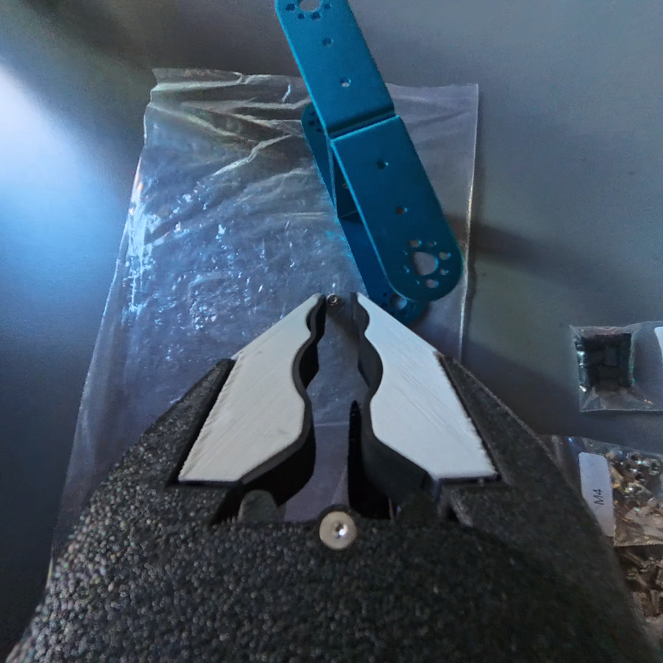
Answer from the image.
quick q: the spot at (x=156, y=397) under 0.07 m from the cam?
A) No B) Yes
A
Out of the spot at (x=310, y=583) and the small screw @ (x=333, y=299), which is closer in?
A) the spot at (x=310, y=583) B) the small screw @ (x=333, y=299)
A
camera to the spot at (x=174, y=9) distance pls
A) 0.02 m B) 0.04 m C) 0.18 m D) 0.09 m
C
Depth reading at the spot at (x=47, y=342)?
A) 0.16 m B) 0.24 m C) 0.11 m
A
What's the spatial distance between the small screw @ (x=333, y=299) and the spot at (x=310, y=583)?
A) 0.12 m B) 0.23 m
A
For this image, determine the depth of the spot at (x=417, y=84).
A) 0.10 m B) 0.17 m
B
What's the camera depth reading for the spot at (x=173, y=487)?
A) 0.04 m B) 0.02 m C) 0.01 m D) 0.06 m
D
